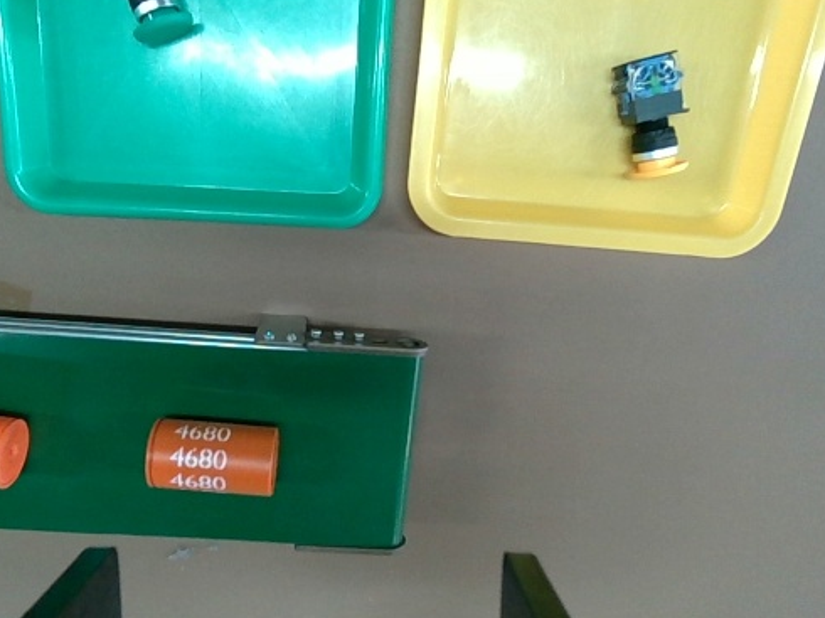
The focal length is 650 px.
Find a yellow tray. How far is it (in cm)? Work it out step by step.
Location: (536, 7)
Edges: (422, 61), (814, 92)
Size in the image = sqrt((814 - 422)^2 + (92 - 61)^2) = 393 px
Actual size: about 26.4 cm
Depth = focal length * actual size / size in the image = 650 * 26.4 / 393 = 43.7 cm
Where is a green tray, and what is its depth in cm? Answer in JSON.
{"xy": [244, 122], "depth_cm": 45.1}
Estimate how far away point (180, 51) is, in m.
0.436
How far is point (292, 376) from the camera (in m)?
0.436
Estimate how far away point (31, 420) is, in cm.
44.0
